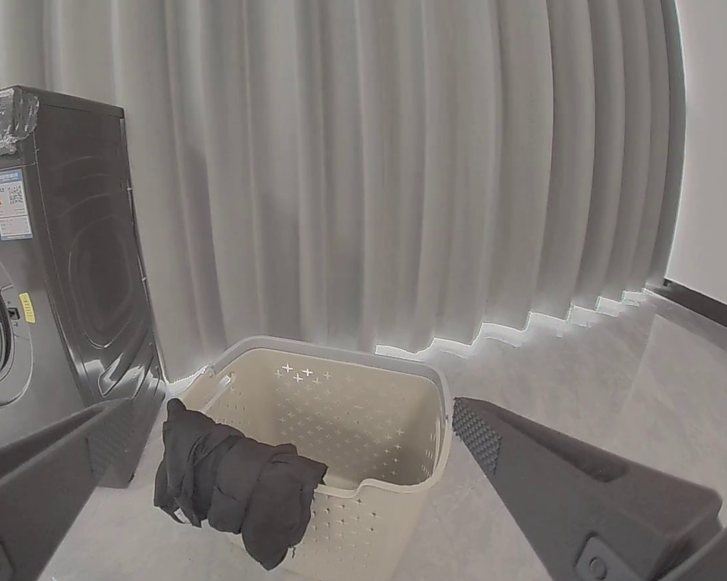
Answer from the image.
Checking: how far is pixel (366,203) from pixel (219,321), in millimetres? Leave out the unit.
549

Pixel (135,117) further away than pixel (219,321)?
No

Hey, which is nearer the camera, pixel (44,228) or pixel (456,269)?
pixel (44,228)

What is the true 3D distance from pixel (141,270) to pixel (456,269), in millimetres? Leave out the unit.
954

How far apart, point to point, are pixel (294,187) and pixel (135,117), in millimetres? Leave out the unit.
454

Please report the distance between the lens and pixel (294,187). (Unit: millimetres) Leave out the unit.
856

Guess how far pixel (141,270) is from the lens. (Unit: millimetres) Leave out the unit.
790

Where along the depth axis is pixel (366,203), counting from the camera, in millimetres? Leave out the unit.
911

